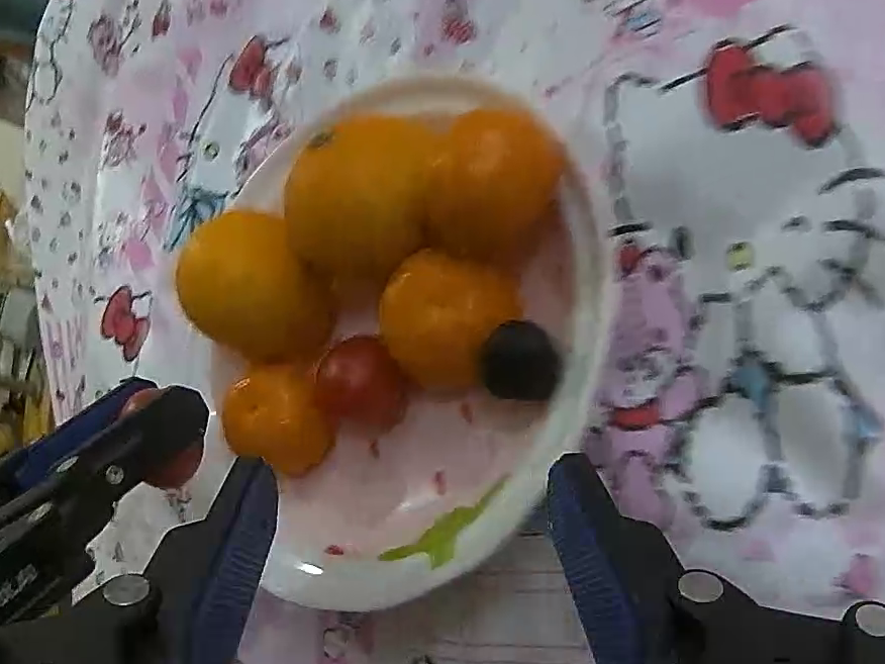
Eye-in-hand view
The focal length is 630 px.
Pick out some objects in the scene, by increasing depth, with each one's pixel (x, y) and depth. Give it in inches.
- orange fruit: [496, 174]; 6.6 in
- black round fruit: [519, 361]; 6.6 in
- red tomato: [175, 472]; 7.2 in
- orange fruit: [437, 311]; 7.3 in
- orange fruit: [356, 194]; 7.7 in
- white plate: [389, 524]; 8.1 in
- red tomato: [359, 383]; 8.3 in
- orange fruit: [273, 414]; 8.6 in
- orange fruit: [240, 283]; 8.6 in

